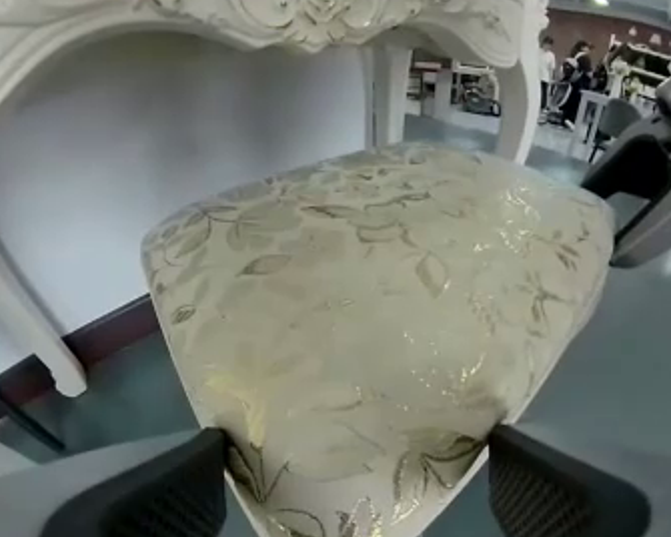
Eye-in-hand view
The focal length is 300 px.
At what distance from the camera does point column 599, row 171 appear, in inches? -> 8.7 in.
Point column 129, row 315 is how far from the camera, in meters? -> 0.613 m.
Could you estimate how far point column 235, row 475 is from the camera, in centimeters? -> 7.8 cm.
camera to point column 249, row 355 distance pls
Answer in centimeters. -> 9.5 cm.
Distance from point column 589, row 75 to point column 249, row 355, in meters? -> 5.478 m.
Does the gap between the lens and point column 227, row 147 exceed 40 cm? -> Yep.
